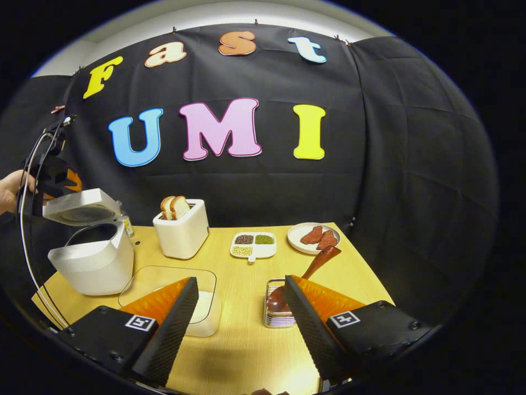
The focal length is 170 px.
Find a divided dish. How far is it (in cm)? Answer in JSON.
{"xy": [253, 245], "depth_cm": 60.1}
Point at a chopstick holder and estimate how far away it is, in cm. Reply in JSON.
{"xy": [275, 315], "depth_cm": 25.8}
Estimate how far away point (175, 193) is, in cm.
81.1
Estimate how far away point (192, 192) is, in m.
0.81
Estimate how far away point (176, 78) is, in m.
0.61
